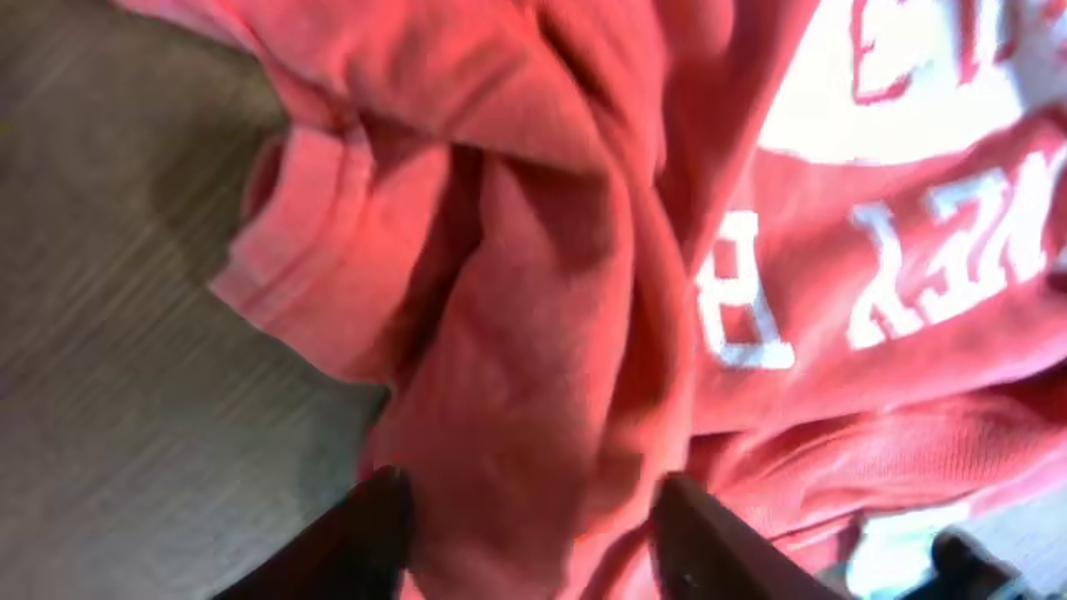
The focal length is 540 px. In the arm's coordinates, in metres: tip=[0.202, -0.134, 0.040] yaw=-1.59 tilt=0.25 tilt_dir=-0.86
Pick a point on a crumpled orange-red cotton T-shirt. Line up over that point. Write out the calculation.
Crumpled orange-red cotton T-shirt: pixel (551, 250)
Where the gripper would land: (520, 471)
Gap right in the image ≈ 0.009 m
Gap up in the image ≈ 0.039 m
Image right, in the arm's axes = (cos(yaw), sin(yaw)) = (cos(-1.59), sin(-1.59)) = (-0.019, -1.000)
Image up, in the arm's axes = (-sin(yaw), cos(yaw)) = (1.000, -0.019)
Move = gap right × image right + gap up × image up = 0.009 × (-0.019, -1.000) + 0.039 × (1.000, -0.019) = (0.039, -0.010) m
Target = tip + move = (0.202, -0.134) + (0.039, -0.010) = (0.241, -0.144) m
Length of the move = √(0.039² + (-0.010)²) = 0.040 m
Lined up before the move (within 0.02 m)? 0.040 ≥ 0.02, so no
